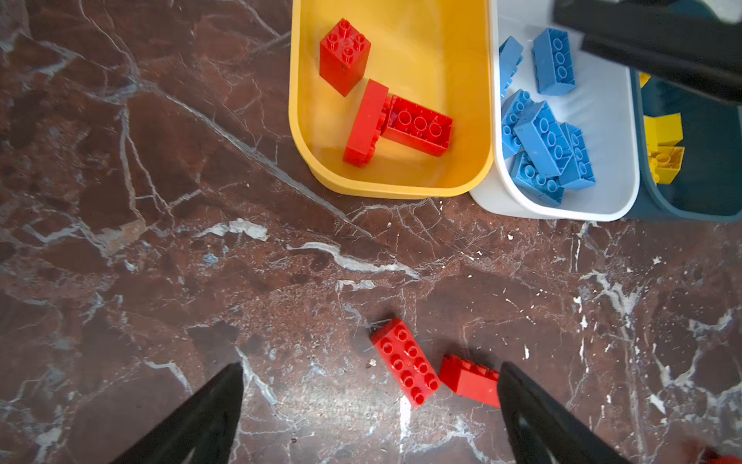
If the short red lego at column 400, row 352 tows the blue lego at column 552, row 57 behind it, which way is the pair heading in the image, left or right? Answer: Left
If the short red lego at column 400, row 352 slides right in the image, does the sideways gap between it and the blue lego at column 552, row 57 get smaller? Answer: Yes
